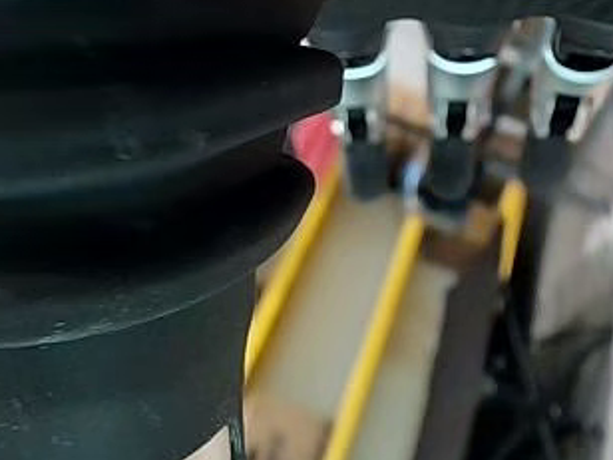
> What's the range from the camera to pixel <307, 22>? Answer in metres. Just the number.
0.064
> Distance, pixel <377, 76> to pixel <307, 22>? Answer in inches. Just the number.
3.4
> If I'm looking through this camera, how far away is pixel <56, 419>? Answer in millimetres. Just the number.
64
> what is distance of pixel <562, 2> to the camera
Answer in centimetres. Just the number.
9.2
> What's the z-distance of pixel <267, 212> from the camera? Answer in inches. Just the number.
2.5
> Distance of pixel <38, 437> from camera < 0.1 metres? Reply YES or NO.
YES
